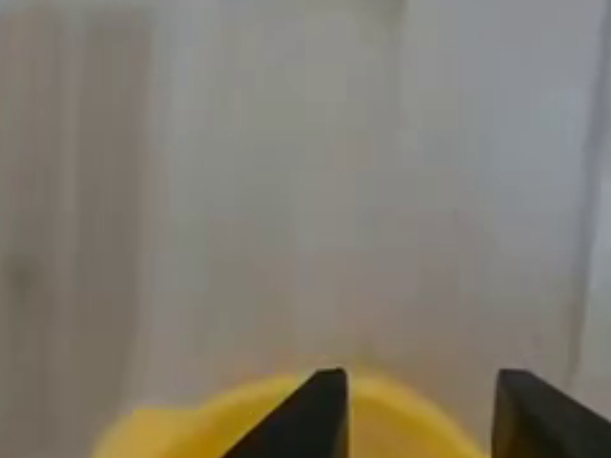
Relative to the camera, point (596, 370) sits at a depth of 16 cm.
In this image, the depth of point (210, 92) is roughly 17 cm.
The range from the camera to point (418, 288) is 16 cm.
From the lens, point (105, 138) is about 17 cm away.
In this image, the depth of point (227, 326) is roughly 16 cm.
